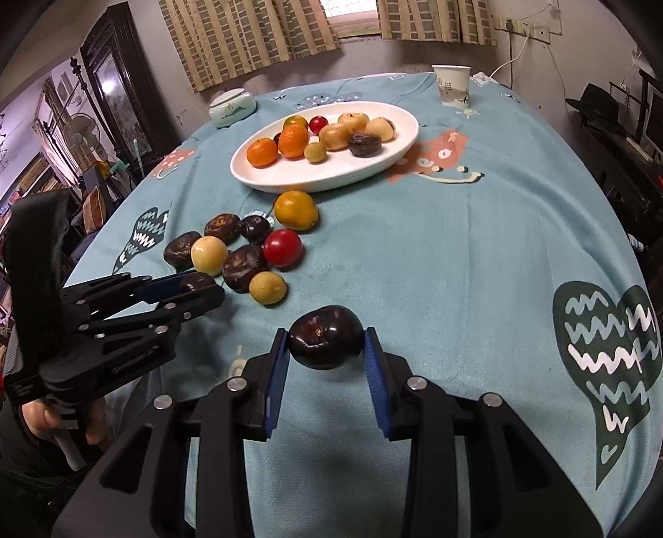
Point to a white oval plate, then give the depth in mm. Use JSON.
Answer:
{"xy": [398, 153], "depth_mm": 232}

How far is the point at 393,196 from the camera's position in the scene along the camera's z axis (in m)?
0.229

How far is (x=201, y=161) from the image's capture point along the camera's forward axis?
44.0 cm

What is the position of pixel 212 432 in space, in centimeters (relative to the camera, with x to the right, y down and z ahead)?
(-3.1, 4.3, 5.2)

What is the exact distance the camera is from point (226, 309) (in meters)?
0.200

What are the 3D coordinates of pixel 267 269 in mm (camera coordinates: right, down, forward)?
(-54, 1, 211)

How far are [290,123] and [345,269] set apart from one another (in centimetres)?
27.8

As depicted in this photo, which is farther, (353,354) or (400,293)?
(400,293)

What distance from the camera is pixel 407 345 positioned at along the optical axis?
14.8cm

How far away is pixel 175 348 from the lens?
0.604 ft

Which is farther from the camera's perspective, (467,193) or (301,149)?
(301,149)

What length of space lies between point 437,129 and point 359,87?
1.093ft

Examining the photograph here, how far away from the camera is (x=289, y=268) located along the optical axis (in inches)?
8.40

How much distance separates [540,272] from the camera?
14.8 centimetres

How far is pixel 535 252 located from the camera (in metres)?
0.158

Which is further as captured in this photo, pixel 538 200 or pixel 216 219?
pixel 216 219

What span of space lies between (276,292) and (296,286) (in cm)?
2.0

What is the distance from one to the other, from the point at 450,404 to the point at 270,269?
180 mm
